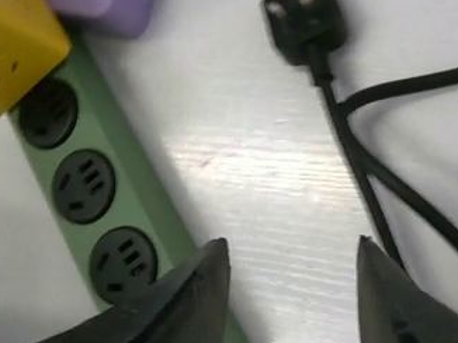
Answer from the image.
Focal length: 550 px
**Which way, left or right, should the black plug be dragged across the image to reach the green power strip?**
Left

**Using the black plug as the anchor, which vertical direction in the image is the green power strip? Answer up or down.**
Down

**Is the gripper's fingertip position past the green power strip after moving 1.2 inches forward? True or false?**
False

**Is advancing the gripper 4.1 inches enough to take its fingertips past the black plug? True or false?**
False

